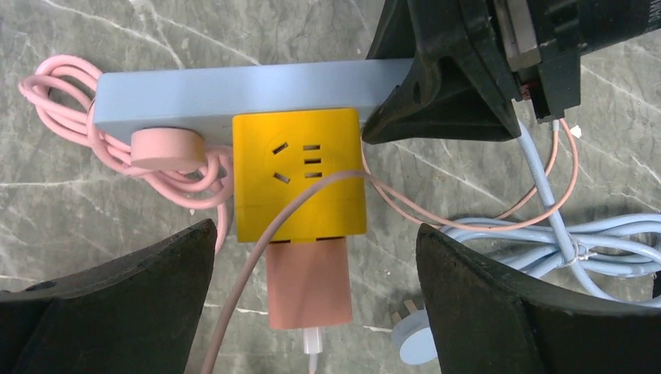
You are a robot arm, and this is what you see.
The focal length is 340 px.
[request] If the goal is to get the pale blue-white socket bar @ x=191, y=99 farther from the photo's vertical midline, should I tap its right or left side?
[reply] right
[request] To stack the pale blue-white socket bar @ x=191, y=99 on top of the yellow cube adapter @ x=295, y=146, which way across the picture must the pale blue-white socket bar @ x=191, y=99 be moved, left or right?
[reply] right
